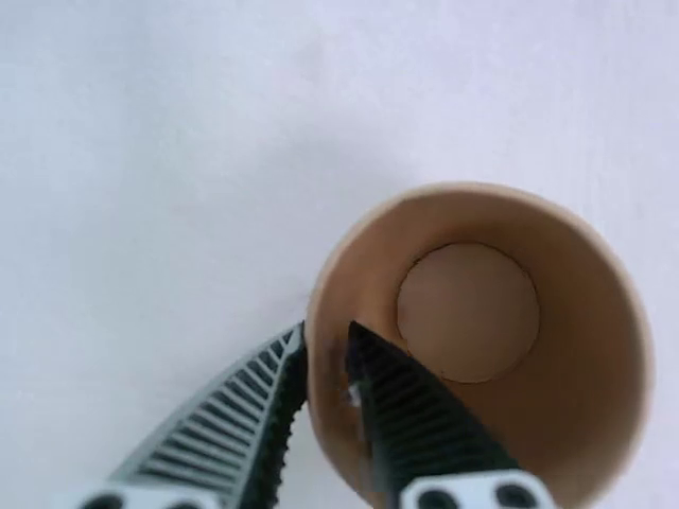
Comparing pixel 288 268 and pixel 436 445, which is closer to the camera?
pixel 436 445

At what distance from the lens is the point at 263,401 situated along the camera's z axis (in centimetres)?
10.4

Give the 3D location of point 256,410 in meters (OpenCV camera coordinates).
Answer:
(-0.015, 0.034, 0.101)

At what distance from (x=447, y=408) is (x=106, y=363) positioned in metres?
0.199

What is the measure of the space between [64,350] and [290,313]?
0.119m

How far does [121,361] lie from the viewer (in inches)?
9.48

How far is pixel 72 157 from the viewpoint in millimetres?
233

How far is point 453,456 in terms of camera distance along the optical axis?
8.8cm

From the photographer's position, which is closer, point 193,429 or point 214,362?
point 193,429

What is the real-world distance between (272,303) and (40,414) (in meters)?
0.140

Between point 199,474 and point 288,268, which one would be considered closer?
point 199,474

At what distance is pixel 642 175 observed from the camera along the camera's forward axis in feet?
0.635

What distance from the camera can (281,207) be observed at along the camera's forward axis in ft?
0.720

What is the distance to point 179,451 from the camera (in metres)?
0.088

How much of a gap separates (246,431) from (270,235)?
0.435 feet

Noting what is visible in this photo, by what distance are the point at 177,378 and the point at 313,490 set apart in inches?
3.29

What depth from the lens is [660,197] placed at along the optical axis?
19.3 cm

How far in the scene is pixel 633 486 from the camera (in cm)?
20.5

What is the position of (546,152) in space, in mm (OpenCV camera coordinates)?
(89, -40, 199)

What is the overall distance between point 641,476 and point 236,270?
19.7 centimetres

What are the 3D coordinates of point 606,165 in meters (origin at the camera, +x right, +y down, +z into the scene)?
(0.112, -0.034, 0.196)
